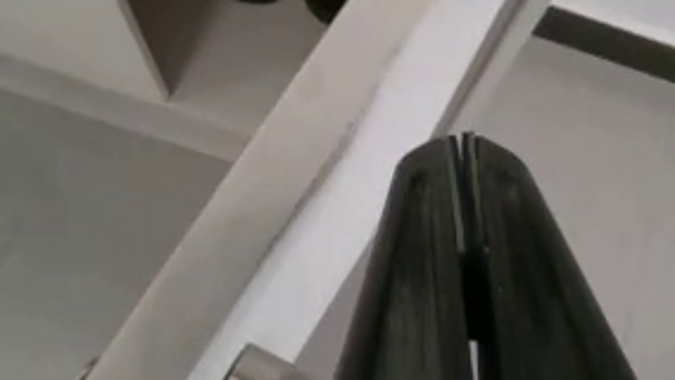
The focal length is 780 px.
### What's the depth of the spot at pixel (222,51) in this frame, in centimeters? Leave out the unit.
84.4

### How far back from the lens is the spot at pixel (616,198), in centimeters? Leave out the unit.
94.5

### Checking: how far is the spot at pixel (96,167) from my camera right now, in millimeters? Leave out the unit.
942

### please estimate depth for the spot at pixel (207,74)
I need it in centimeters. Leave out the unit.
83.8

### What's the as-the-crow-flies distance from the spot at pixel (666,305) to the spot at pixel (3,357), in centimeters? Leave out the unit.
78.8

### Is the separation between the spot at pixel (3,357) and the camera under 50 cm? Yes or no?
no

